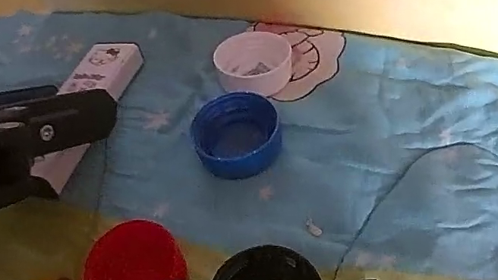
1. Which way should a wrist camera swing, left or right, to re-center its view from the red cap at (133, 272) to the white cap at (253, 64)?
right
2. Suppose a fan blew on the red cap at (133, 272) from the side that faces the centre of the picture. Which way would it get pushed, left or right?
left
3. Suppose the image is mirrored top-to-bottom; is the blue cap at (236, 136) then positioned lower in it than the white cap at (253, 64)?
no
